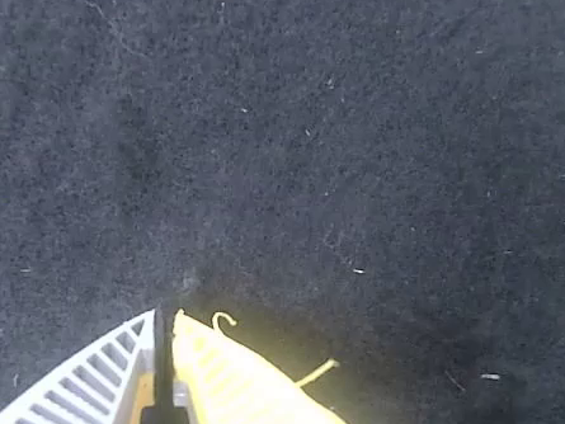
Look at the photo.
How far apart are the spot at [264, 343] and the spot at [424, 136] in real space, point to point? 2.6 inches
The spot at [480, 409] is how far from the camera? 5.6 inches
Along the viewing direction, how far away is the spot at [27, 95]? 5.5 inches
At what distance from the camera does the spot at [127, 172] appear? 5.5 inches
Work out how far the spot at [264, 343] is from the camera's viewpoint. 5.5 inches
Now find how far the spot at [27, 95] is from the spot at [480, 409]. 5.3 inches
